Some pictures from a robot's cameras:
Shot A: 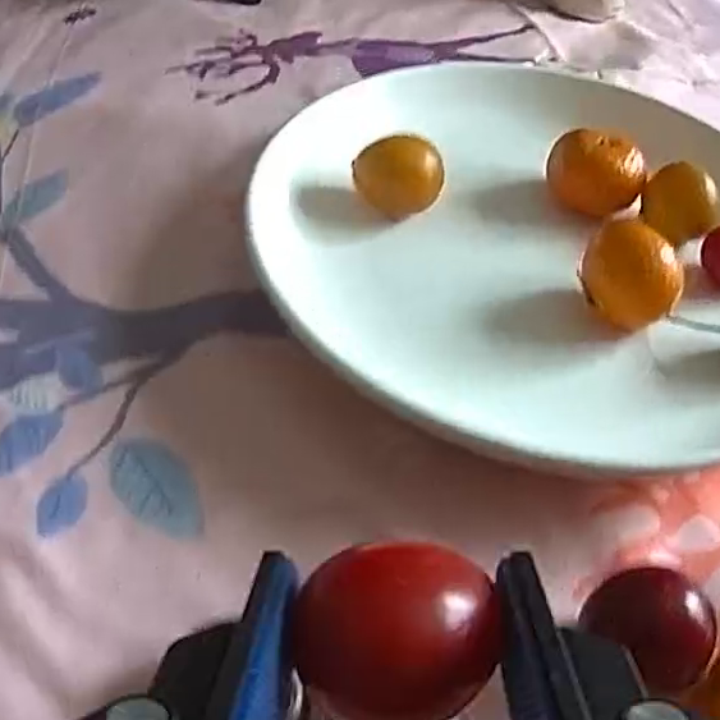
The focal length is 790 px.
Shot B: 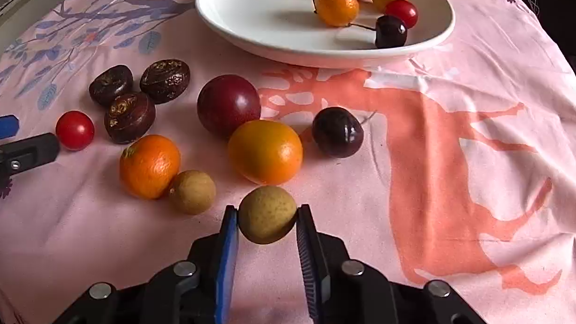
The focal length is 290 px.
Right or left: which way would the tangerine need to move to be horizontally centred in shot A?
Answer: left
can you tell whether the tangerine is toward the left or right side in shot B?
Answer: left
